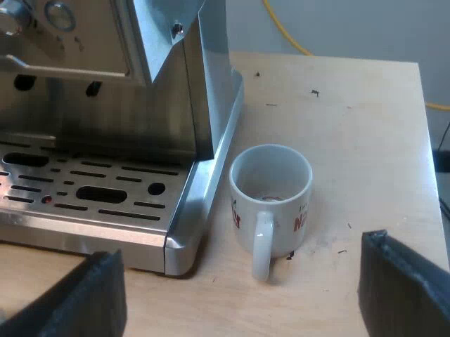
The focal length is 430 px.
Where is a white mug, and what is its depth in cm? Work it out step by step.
Position in the image: (271, 175)
Edge pixels: (268, 145), (278, 256)
Span in pixels = sqrt((278 - 268)^2 + (256 - 145)^2) = 111 px
Real span ≈ 11.9 cm
Distance = focal length * real span / span in pixels = 430 * 11.9 / 111 = 46.1 cm
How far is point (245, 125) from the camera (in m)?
0.614
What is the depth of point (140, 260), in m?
0.436
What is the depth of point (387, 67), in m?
0.694
